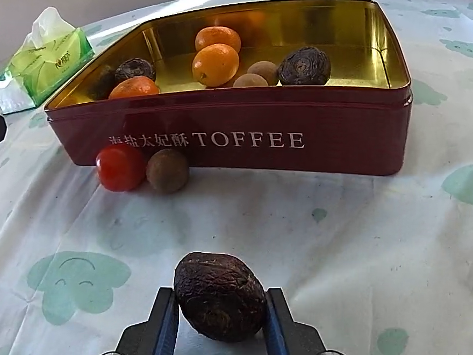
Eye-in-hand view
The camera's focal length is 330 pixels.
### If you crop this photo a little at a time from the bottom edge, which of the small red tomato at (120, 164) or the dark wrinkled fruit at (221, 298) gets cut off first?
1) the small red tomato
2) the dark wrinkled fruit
2

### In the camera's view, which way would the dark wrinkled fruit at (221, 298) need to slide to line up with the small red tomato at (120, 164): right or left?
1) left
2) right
1

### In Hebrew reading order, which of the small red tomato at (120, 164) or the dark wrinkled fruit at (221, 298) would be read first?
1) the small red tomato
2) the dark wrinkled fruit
2

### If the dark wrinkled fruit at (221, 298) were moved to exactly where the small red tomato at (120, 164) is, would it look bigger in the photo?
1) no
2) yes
1

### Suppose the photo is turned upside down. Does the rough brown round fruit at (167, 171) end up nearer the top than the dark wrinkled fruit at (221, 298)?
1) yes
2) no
2

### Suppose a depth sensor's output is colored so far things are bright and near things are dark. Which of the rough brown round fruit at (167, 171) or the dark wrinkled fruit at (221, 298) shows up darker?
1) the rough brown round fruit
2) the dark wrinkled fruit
2

